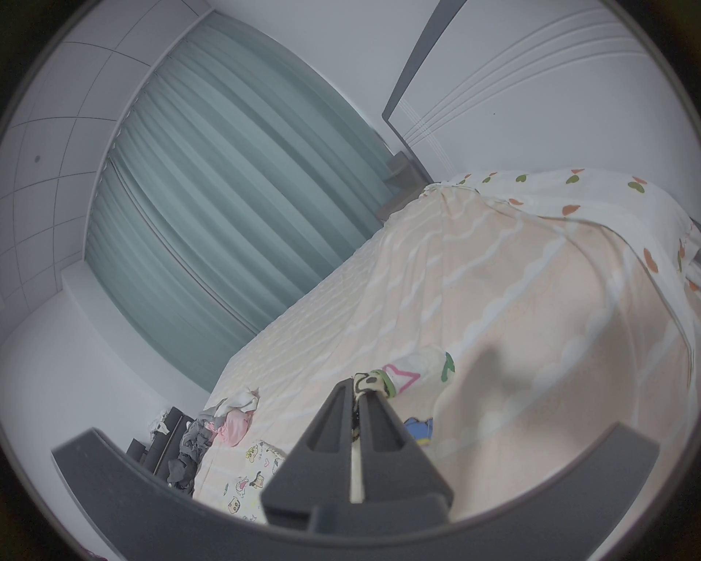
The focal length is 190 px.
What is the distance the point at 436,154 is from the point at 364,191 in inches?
26.18

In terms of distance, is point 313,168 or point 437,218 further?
point 313,168

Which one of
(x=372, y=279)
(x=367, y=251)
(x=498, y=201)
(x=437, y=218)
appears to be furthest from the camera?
(x=367, y=251)

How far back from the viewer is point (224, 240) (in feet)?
4.012

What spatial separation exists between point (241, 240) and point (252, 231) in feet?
0.376

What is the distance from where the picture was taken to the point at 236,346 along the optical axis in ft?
5.347

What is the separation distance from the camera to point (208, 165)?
3.296ft

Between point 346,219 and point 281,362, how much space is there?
0.949 metres

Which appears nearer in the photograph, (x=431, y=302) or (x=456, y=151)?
(x=431, y=302)

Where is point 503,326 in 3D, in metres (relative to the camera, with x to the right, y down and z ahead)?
(0.134, 0.040, 0.134)

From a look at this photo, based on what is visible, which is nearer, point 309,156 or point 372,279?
point 372,279

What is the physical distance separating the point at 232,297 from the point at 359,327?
1.402 m

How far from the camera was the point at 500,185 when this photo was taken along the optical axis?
0.258 meters

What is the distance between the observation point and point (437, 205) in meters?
0.409

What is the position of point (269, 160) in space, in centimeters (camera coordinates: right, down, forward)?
(-52.3, -77.5, 104.2)

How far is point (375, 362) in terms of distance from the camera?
31.2 centimetres

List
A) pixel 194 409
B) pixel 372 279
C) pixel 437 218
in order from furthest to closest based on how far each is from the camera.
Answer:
pixel 194 409
pixel 372 279
pixel 437 218

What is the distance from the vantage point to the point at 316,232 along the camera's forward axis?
124.4 centimetres

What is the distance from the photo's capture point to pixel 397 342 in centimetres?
28.7

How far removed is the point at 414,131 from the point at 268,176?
3.026ft

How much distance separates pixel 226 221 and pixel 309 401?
4.332ft

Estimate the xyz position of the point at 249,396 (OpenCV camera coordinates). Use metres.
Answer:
(-0.350, 0.404, 0.547)

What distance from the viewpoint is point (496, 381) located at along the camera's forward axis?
0.120 metres
